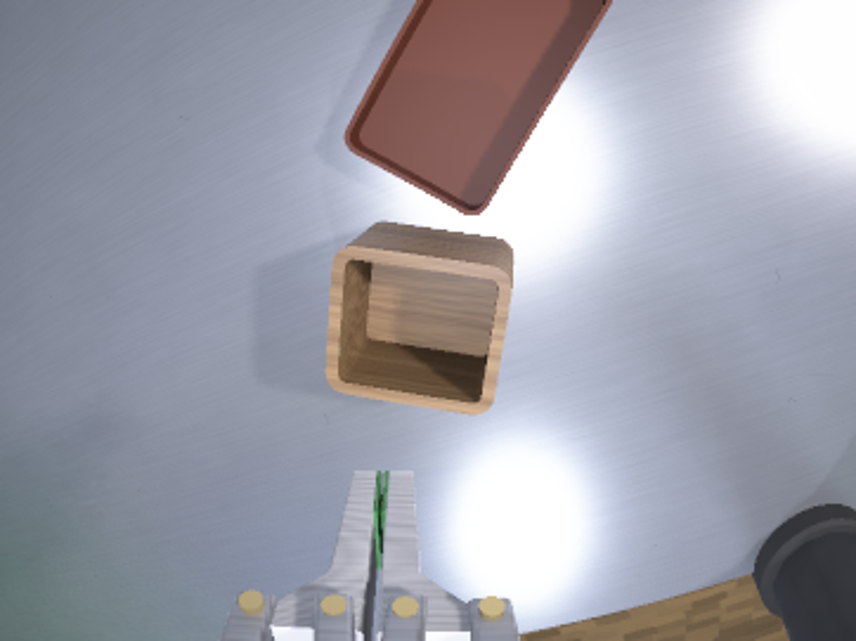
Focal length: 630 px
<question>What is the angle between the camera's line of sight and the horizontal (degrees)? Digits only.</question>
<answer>70</answer>
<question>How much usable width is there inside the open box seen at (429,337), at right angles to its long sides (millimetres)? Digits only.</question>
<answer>58</answer>
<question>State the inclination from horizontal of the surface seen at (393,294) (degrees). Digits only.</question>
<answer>0</answer>
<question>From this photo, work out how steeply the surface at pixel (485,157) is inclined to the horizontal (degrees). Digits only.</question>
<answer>0</answer>
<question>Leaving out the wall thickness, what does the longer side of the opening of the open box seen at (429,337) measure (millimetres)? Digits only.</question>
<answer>67</answer>
